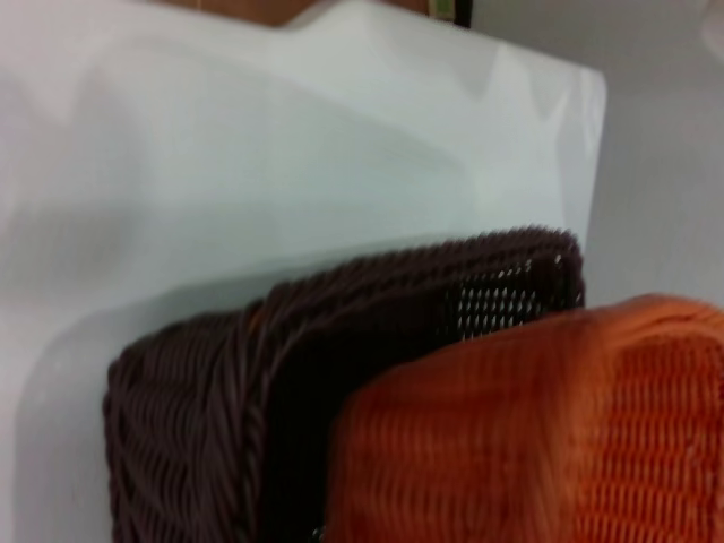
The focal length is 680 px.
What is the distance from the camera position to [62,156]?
0.794 ft

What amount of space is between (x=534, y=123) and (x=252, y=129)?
0.992ft

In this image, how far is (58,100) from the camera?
23.7 centimetres

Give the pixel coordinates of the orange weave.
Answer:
(532, 430)

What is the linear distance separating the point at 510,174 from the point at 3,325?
384 mm

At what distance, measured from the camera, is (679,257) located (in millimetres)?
1399

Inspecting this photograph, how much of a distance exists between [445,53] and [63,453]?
1.001 ft

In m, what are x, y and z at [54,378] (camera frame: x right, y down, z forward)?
(-0.116, 0.039, 0.255)

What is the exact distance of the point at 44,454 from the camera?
0.257 m

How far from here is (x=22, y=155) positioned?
0.231m

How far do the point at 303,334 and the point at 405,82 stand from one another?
219 millimetres

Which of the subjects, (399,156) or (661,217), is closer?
(399,156)

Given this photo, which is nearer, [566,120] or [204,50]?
[204,50]

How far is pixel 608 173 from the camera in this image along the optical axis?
148.1cm

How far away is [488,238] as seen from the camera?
0.325m

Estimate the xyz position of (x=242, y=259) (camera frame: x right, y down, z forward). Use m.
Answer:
(-0.059, -0.006, 0.318)

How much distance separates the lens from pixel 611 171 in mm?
1476

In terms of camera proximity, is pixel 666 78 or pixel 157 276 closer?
pixel 157 276
